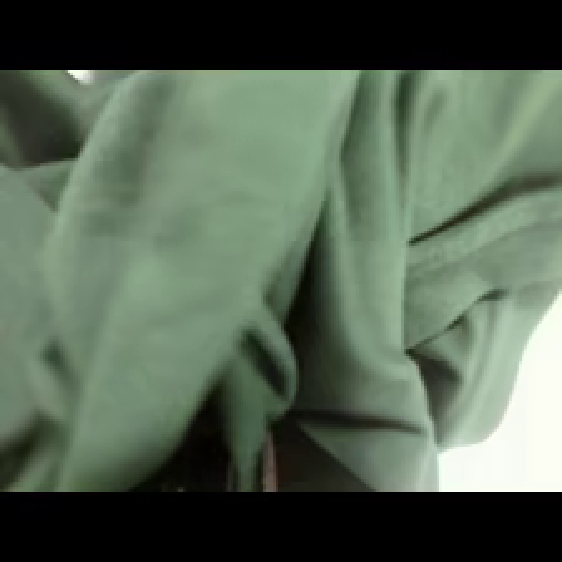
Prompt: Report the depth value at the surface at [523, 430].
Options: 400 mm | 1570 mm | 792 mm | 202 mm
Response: 202 mm

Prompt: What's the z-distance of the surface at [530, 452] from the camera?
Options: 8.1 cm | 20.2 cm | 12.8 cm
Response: 20.2 cm

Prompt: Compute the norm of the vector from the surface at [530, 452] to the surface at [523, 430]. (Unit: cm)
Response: 0.8 cm

